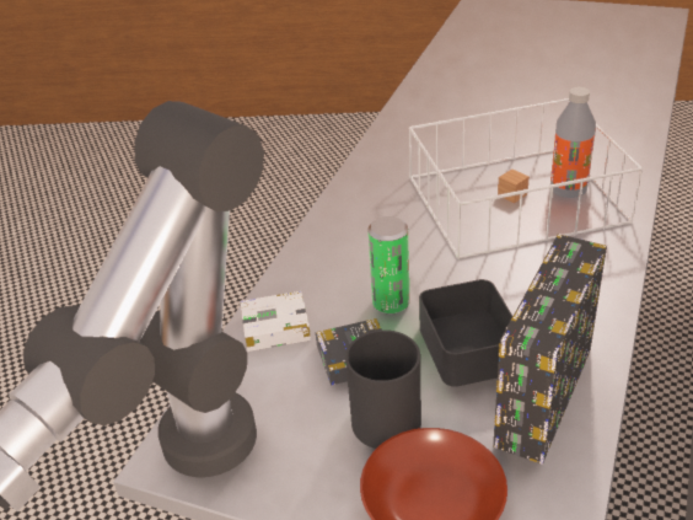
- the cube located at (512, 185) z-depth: 133.1 cm
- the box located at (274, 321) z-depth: 111.6 cm
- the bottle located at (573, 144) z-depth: 129.2 cm
